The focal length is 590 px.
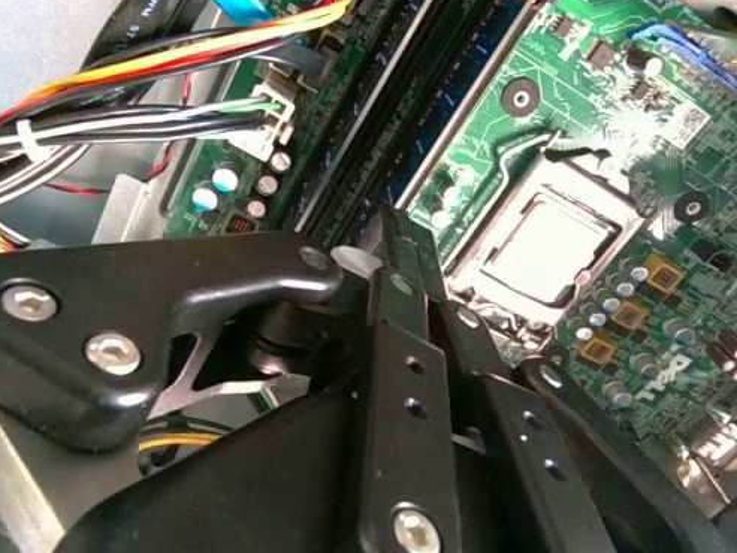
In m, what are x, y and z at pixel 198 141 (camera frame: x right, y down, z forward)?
(-0.054, -0.043, 0.188)

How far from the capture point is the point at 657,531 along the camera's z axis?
9.4cm

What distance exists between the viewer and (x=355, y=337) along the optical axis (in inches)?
4.26

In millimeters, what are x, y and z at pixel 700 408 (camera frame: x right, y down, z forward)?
(142, 56, 254)

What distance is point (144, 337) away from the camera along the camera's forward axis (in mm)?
78

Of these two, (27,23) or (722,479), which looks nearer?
(27,23)

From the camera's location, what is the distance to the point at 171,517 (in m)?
0.061

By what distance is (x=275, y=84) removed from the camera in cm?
16.2

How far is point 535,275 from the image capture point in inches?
8.29

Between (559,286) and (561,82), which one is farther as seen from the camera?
(559,286)

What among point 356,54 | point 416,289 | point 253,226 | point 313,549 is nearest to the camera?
point 313,549

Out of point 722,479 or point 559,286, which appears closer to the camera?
point 559,286

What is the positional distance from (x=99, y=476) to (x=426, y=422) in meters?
0.043

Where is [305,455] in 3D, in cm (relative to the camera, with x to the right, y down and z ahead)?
(-0.8, 2.4, 7.8)

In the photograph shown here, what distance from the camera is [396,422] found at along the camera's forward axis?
81mm

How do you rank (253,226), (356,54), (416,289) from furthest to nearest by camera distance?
(253,226)
(356,54)
(416,289)

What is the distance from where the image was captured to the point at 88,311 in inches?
3.03

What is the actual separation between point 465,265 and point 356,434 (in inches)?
5.34

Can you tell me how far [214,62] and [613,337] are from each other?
179 millimetres

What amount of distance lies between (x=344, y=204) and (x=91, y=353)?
0.117 metres

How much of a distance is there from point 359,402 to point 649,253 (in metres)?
0.164

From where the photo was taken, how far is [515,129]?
0.622 ft
